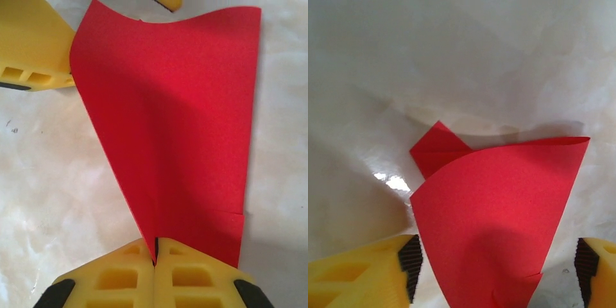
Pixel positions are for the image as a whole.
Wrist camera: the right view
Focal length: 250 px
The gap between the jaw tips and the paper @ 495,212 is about 0.02 meters.
